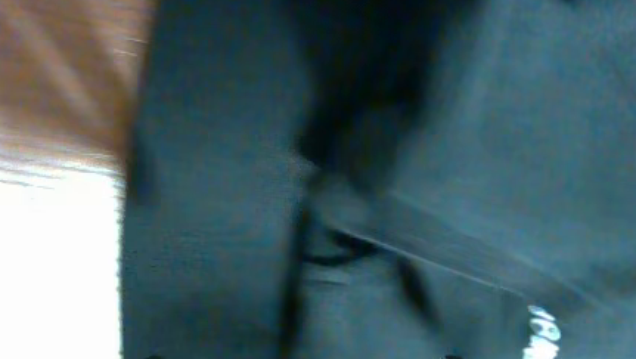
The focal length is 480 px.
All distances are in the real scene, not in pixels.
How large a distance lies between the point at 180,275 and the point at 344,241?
5.2 cm

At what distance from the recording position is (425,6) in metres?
0.14

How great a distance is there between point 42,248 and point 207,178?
45 millimetres

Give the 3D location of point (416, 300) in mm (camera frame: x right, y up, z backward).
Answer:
(37, -46, -178)

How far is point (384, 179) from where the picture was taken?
148 mm

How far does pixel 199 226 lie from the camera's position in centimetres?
13.3

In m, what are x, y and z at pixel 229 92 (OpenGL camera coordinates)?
(-0.023, 0.022, -0.124)

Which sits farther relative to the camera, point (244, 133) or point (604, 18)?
point (604, 18)

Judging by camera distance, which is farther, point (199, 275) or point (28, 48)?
point (199, 275)

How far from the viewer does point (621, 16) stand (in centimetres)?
17.6

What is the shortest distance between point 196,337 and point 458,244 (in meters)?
0.10

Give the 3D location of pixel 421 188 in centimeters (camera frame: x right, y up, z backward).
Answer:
(3.3, -0.3, -15.7)

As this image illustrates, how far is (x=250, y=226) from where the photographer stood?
13.9cm

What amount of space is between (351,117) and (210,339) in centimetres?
8.1

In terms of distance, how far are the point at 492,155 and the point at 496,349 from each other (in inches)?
3.91

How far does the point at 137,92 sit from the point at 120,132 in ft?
0.04

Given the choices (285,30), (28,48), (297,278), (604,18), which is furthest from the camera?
(604,18)

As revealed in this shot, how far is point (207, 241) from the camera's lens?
135mm

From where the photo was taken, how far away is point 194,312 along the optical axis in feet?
0.46

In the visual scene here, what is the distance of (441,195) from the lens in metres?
0.16

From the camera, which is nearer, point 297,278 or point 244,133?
point 244,133

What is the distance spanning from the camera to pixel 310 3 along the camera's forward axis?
124 mm

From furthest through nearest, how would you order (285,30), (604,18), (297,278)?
(604,18), (297,278), (285,30)
